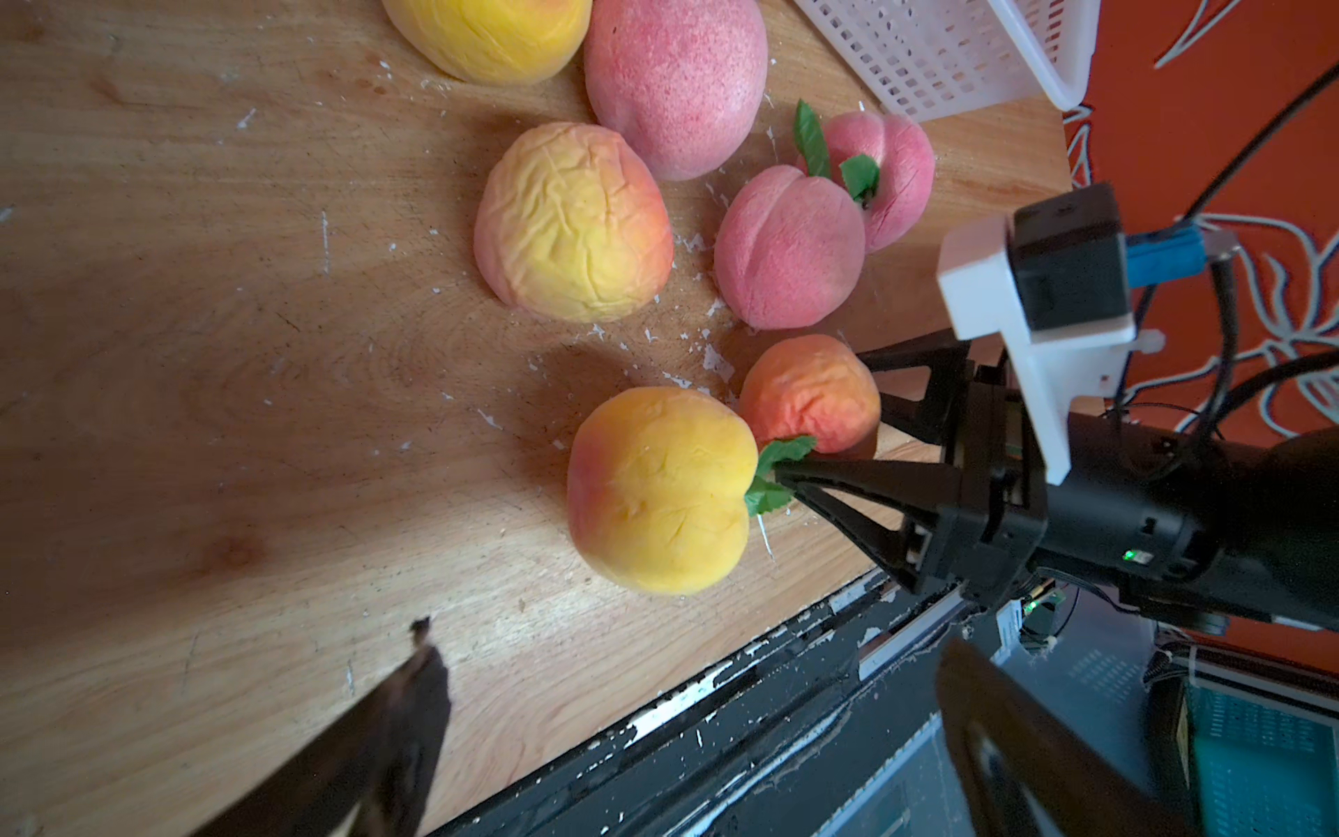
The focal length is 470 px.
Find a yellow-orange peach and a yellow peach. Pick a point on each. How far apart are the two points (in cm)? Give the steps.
Yellow-orange peach: at (811, 393), depth ≈ 20.5 cm
Yellow peach: at (662, 466), depth ≈ 16.0 cm
Offset across the image ≈ 6.8 cm
Depth offset = 20.5 − 16.0 = 4.5 cm
Distance = √(offset across the image² + depth offset²) = √(6.8² + 4.5²) = 8.2 cm
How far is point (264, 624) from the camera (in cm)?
15.5
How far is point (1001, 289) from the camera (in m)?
0.145
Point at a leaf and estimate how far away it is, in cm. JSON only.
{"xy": [811, 144], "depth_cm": 23.0}
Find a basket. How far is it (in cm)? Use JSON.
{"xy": [941, 56], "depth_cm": 28.9}
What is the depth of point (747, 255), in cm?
21.4
